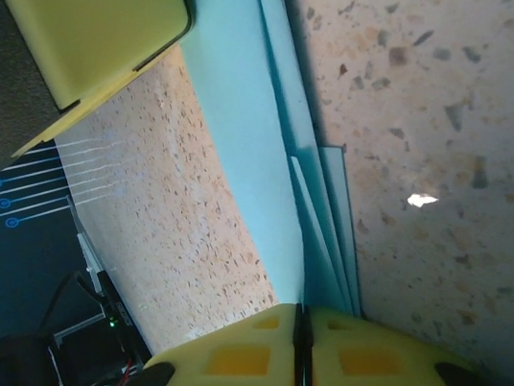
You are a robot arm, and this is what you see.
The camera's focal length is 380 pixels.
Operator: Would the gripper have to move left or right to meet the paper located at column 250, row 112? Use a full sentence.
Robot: For alignment with the paper located at column 250, row 112, the direction of travel is left.
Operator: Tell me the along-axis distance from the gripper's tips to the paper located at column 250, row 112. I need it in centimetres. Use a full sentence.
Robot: Looking down the gripper's axis, the fingertips are behind the paper located at column 250, row 112 by 2.1cm.
